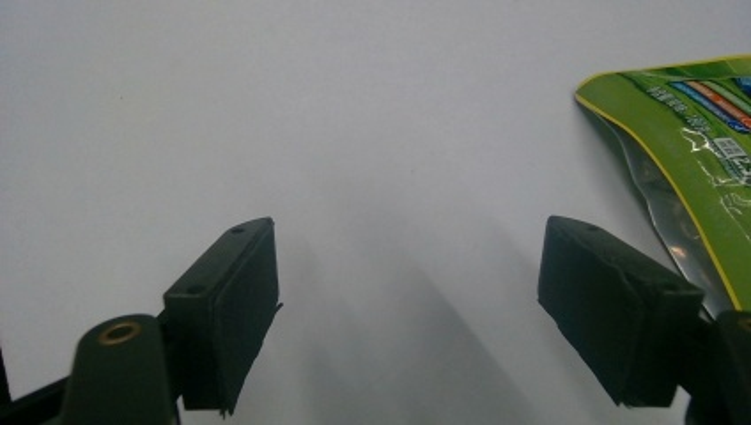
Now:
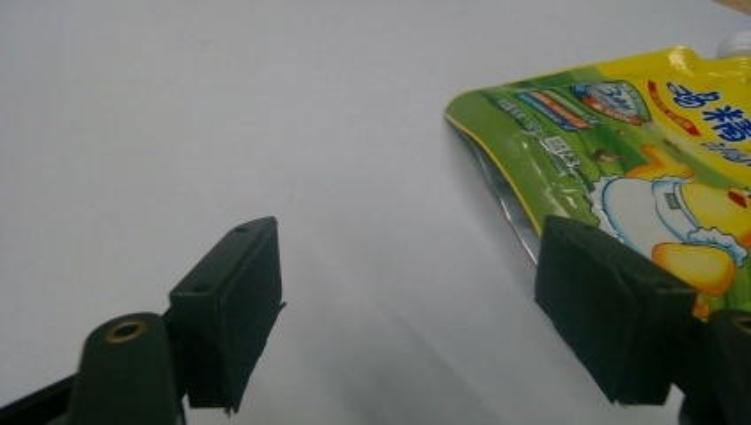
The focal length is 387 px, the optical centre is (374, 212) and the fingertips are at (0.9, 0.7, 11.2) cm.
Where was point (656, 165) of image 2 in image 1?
out of view
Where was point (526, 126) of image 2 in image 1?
[690, 121]
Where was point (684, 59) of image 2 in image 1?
out of view
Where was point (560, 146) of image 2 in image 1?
[733, 149]
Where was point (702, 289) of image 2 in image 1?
out of view
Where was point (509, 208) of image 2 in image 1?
[654, 213]
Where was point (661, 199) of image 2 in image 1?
out of view
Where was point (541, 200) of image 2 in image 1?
[708, 210]
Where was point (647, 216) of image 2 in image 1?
out of view
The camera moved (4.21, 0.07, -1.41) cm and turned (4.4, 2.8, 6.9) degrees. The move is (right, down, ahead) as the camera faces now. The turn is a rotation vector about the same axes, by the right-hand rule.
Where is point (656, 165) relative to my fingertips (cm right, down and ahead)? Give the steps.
Match in image 1: out of view, so can't triangulate
Depth ≈ 15.7 cm
Right of the camera ≈ 11.6 cm
Down from the camera ≈ -1.9 cm
Offset = (right, down, depth) - fingertips = (11.6, -1.9, 15.7) - (0.9, 0.7, 11.2) = (10.7, -2.6, 4.5) cm
If I closed now, would that point be between the fingertips? no
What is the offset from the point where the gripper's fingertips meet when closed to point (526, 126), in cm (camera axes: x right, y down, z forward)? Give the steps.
Match in image 1: (690, 121)
Lens distortion: small
Corrected for the turn = (690, 121) rotated by (-4.4, -2.8, -6.9) degrees = (644, 121)
Parallax in x = 644 - 526 = 118 px
Pixels from centre = 644 - 374 = 270 px
Depth = (focal length · move right - pixels from centre · move ahead) / parallax = (387 · 4.21 - 270 · (-1.41)) / 118 = (1629.27 - (-380.7)) / 118 = 2009.97 / 118 = 17.0 cm
Right of the camera = (x - centre x) · depth / focal length = (526 - 374) · 17.0 / 387 = 6.7 cm
Down from the camera = (y - centre y) · depth / focal length = (126 - 212) · 17.0 / 387 = -3.8 cm
Offset = (right, down, depth) - fingertips = (6.7, -3.8, 17.0) - (0.9, 0.7, 11.2) = (5.8, -4.5, 5.8) cm
If I closed now, would that point be between the fingertips? no
